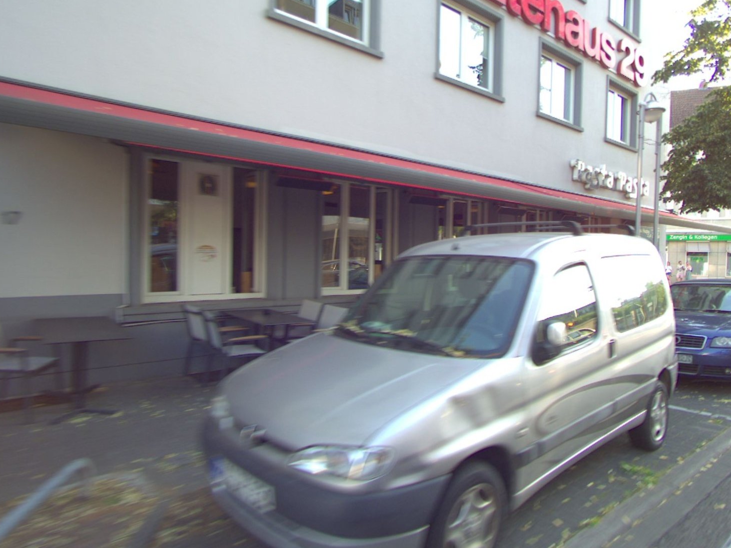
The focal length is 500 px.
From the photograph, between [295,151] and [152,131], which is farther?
[295,151]

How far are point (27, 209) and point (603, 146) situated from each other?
1282 centimetres

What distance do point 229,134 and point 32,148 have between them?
2.31m

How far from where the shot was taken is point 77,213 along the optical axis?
211 inches

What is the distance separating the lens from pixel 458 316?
423cm

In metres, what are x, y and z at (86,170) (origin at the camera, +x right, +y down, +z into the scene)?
(-3.02, -1.08, 5.37)

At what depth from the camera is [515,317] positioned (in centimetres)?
475

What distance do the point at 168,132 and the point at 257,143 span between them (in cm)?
79

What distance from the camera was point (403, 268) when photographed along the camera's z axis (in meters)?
3.61

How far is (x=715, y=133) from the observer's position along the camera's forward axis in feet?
35.6

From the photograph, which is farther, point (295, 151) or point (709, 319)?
point (709, 319)

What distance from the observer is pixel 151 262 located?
628 cm

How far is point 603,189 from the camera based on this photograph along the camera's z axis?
42.9ft

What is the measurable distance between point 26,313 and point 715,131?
13032mm

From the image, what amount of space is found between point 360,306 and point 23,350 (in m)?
3.08

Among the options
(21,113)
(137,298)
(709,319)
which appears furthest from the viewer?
(709,319)

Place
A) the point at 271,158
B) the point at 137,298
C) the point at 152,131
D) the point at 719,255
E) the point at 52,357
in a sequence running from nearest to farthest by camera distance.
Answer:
the point at 152,131
the point at 271,158
the point at 52,357
the point at 137,298
the point at 719,255

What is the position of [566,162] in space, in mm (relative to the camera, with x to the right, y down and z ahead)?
(4802, -2561, 11831)

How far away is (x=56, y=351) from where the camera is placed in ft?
17.2

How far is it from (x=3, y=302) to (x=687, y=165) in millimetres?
13866

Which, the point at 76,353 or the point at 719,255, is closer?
the point at 76,353

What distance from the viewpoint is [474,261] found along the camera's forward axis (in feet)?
11.1

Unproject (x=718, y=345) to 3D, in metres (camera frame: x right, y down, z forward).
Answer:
(4.26, 0.83, 6.01)
